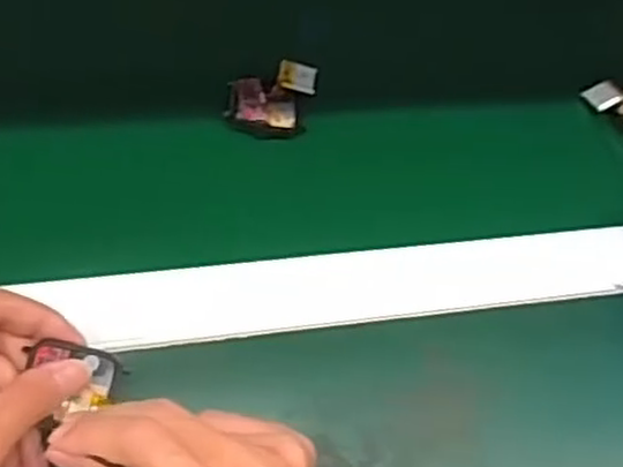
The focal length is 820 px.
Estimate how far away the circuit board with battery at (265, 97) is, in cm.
48.9
